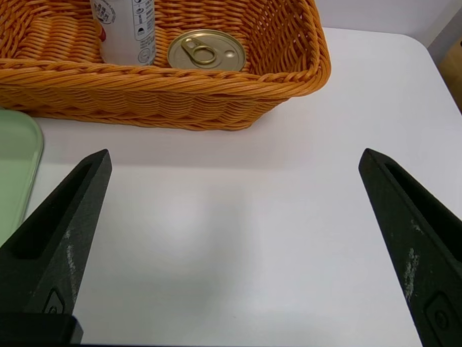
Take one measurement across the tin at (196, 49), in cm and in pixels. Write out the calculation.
True size: about 6.7 cm
Edge pixels: (169, 48), (245, 51)
Apparent size = sqrt((245 - 169)^2 + (51 - 48)^2) = 76 px
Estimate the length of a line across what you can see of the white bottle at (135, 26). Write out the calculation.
True size: about 4.1 cm
Edge pixels: (102, 28), (154, 26)
Apparent size = sqrt((154 - 102)^2 + (28 - 26)^2) = 52 px
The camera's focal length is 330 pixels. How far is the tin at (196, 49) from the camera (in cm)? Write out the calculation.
Distance = focal length * true size / apparent size = 330 * 6.7 / 76 = 29.1 cm
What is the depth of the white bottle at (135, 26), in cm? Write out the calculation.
Distance = focal length * true size / apparent size = 330 * 4.1 / 52 = 26.0 cm
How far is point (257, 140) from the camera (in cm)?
31.1
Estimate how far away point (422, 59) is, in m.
0.394
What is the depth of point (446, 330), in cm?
7.6
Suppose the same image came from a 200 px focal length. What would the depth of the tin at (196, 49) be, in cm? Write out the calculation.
Distance = focal length * true size / apparent size = 200 * 6.7 / 76 = 17.6 cm
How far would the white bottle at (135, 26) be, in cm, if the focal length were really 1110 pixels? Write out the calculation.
Distance = focal length * true size / apparent size = 1110 * 4.1 / 52 = 87.5 cm
